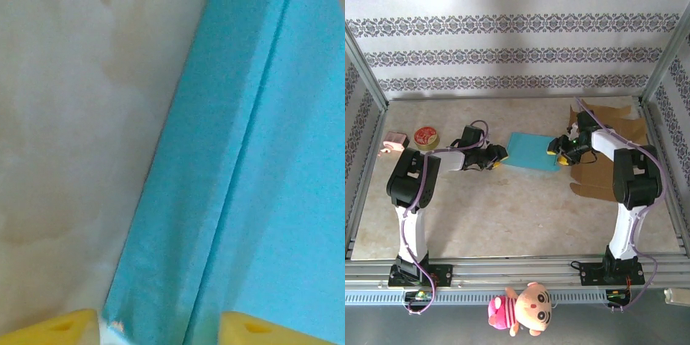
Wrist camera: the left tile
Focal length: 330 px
[request] the move, not forward, that aims the claw at the box at (x=246, y=195) in mm? Reply in plain English.
[reply] Lining up the fingers on the box at (x=246, y=195) means moving them 26 mm to the right and 32 mm up.
[request] Given the gripper's current pointing direction, how far ahead of the fingertips is the box at (x=246, y=195) in mm? Reply in plain English.
[reply] The approach depth from the fingertips to the box at (x=246, y=195) is about 20 mm.
